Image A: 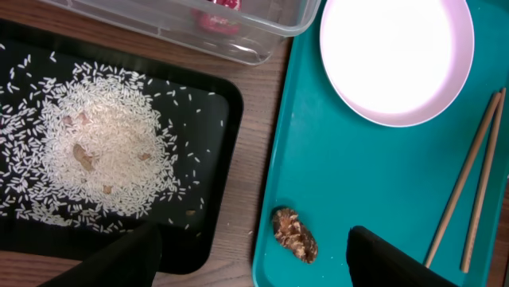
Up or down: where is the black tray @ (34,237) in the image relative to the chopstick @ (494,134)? down
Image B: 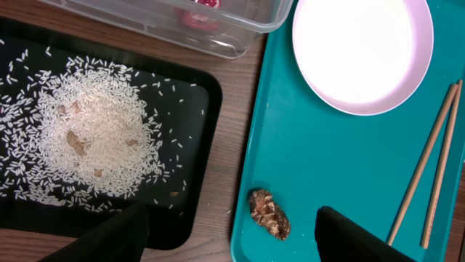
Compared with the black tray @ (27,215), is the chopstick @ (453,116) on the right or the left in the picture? right
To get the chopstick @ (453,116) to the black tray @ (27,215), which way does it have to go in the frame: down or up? down
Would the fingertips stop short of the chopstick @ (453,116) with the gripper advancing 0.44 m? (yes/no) no
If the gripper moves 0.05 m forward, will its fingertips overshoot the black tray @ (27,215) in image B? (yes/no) no
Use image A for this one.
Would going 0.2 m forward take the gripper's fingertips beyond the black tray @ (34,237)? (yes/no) yes
